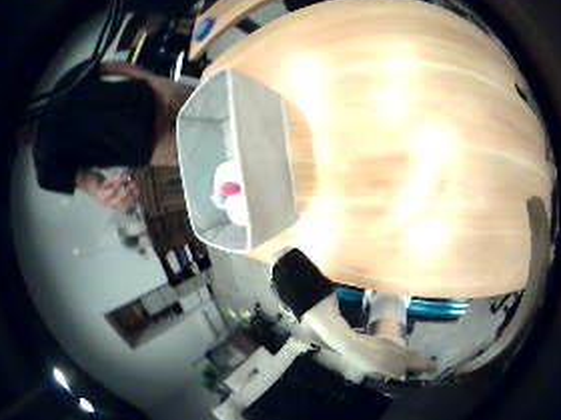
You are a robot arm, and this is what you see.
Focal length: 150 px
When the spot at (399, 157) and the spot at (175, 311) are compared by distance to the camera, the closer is the spot at (399, 157).
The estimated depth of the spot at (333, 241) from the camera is 12.9 inches.
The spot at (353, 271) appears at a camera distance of 12.4 inches.
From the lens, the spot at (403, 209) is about 9.1 inches away.
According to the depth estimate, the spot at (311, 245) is 14.3 inches from the camera.
